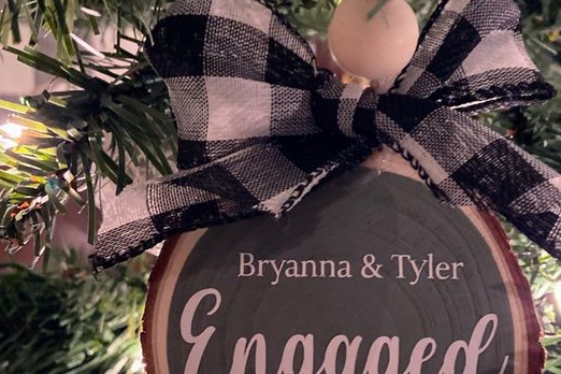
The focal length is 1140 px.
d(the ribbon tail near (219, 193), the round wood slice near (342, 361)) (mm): 44
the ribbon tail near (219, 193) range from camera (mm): 238
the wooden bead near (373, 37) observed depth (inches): 9.4
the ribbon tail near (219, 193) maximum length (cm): 5.9
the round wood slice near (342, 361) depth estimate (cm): 24.2
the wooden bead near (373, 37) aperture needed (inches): 0.7
